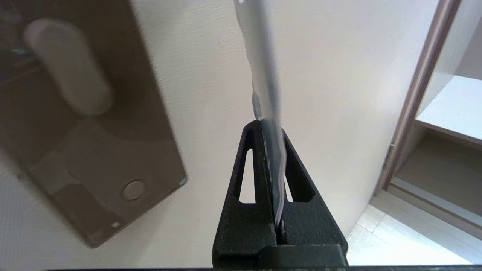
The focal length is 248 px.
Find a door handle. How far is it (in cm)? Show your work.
Position in the image: (68, 67)
Endpoints: (52, 78), (91, 51)
Span in the image = sqrt((91 - 52)^2 + (78 - 51)^2) = 47 px
Actual span: about 2.4 cm
Depth = focal length * actual span / span in the image = 248 * 2.4 / 47 = 12.7 cm
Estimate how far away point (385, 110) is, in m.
0.723
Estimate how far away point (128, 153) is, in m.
0.173
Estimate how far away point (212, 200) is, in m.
0.293
